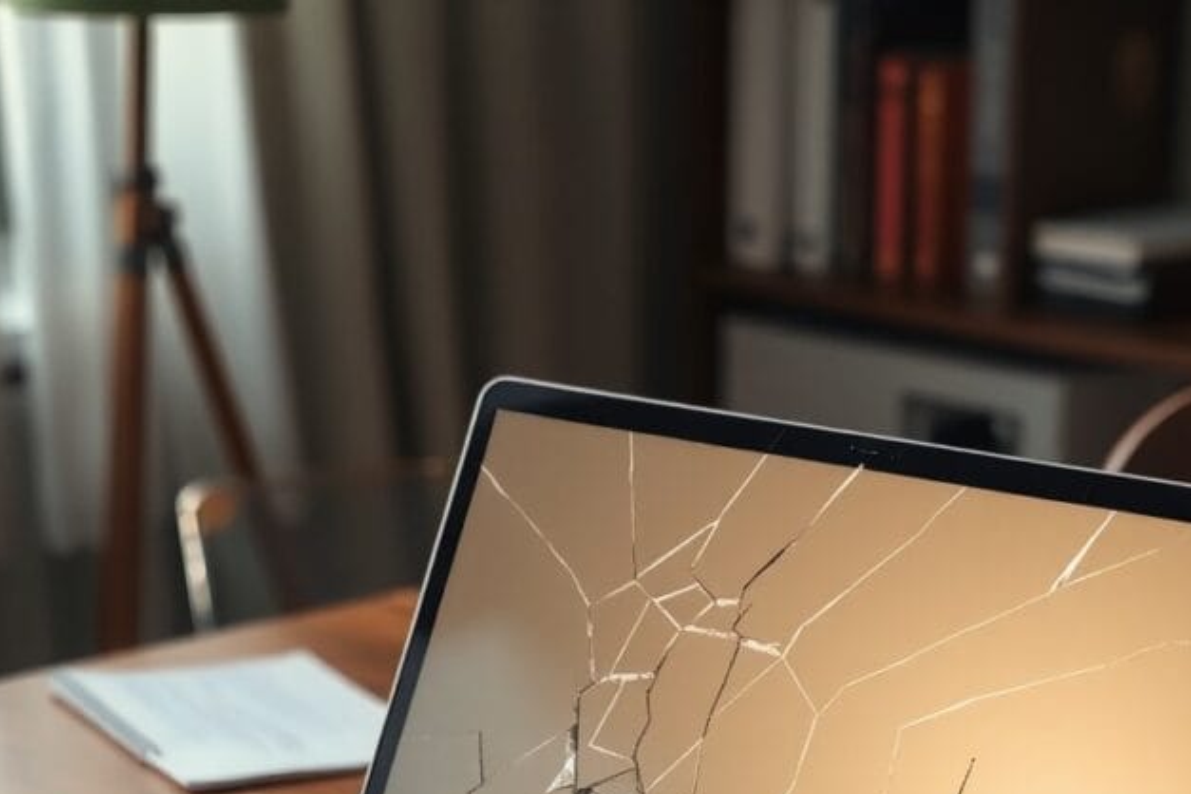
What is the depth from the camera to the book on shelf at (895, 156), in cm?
382.5
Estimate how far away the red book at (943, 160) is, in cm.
377.9
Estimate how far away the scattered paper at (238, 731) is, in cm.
217.5
